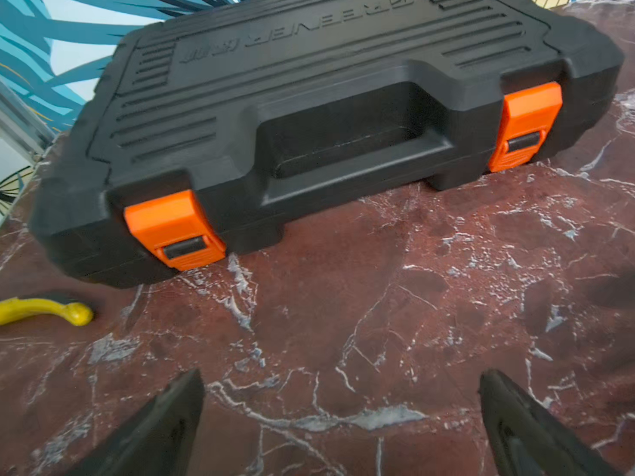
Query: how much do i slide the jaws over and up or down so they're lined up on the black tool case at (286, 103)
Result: 33 millimeters to the left, 66 millimeters up.
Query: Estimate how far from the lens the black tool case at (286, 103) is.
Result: 183 millimeters.
